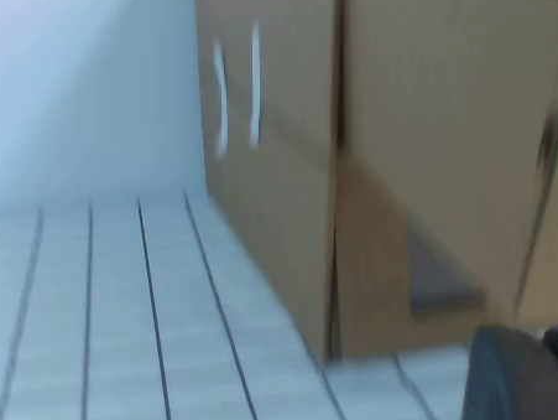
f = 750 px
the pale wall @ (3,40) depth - 66.3 cm
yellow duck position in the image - No yellow duck visible
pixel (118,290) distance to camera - 56.4 cm
